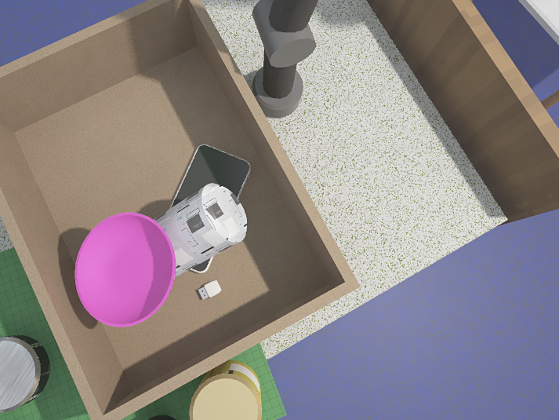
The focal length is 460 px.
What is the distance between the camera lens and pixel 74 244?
0.595m

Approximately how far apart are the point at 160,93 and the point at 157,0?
0.437 feet

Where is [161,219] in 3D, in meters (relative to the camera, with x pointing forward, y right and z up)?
(0.515, -0.132, -0.011)

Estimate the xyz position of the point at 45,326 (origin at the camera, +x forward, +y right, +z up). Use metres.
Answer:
(0.578, -0.295, -0.148)

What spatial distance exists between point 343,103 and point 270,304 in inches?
11.65

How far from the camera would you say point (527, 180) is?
59.9cm

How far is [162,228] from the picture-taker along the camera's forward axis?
482 mm

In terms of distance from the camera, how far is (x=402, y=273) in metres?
0.617

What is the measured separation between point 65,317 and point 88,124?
10.72 inches

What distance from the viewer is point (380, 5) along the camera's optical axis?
0.703 meters

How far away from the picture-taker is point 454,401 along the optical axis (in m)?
1.450

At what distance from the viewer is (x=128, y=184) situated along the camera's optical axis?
613 millimetres

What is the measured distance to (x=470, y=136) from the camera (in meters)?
0.662

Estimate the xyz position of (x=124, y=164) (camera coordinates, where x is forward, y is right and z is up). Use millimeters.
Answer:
(618, -208, 61)

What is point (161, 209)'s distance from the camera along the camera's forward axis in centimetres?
61.0

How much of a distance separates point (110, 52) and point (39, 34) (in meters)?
1.274

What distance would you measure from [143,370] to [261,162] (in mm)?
306
